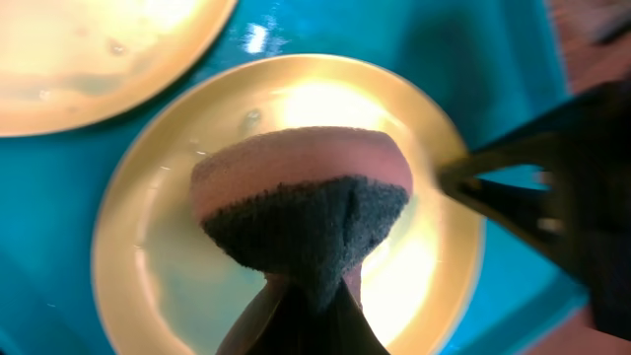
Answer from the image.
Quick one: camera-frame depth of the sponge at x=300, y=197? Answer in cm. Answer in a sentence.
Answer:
The range from the camera to the sponge at x=300, y=197 is 7.2 cm.
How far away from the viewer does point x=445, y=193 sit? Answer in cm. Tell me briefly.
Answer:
The camera sees point x=445, y=193 at a depth of 17.8 cm.
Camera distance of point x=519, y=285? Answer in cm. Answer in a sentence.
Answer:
As far as I can tell, point x=519, y=285 is 21.7 cm from the camera.
